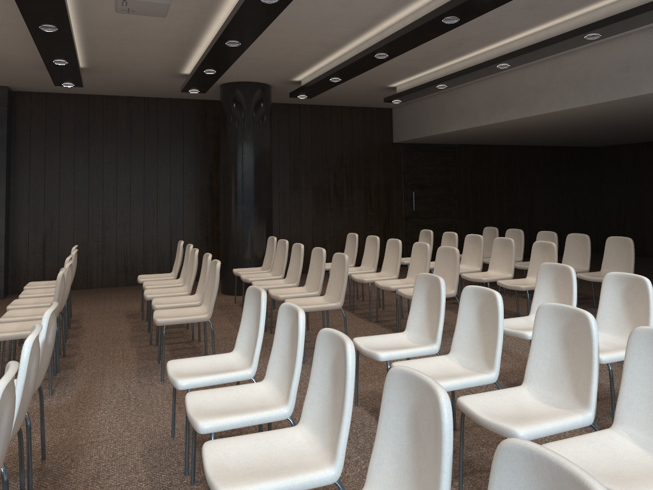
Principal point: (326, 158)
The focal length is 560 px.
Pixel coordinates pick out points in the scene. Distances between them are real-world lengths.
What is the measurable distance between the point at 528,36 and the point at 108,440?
5397 mm

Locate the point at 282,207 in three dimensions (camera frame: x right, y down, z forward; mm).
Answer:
(-801, 886, 10243)

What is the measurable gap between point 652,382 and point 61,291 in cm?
398

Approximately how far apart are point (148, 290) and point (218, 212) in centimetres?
392

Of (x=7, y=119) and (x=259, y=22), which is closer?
(x=259, y=22)

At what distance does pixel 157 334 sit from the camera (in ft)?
18.0

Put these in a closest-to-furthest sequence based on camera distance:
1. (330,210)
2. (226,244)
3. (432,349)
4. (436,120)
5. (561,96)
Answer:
(432,349) < (561,96) < (226,244) < (436,120) < (330,210)

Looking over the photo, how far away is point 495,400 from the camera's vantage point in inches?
105

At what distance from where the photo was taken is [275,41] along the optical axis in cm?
620

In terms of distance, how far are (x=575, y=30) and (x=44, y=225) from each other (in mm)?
7975

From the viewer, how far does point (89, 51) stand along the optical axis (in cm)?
651

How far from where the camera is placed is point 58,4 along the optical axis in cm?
423

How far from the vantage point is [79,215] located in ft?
29.5

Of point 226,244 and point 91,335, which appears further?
point 226,244

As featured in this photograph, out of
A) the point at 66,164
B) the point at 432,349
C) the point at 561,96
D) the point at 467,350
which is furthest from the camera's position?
the point at 66,164

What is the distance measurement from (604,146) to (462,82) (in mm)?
7212

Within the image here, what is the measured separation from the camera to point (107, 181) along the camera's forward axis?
9180 mm

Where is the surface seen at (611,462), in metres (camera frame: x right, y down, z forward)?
(1.05, 1.12, 2.06)

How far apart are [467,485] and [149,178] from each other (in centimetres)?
770

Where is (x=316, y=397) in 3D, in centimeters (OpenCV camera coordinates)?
(-4, 100, 235)

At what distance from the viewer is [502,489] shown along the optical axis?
1.29 metres

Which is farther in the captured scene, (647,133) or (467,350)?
(647,133)

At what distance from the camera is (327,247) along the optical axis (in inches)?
414
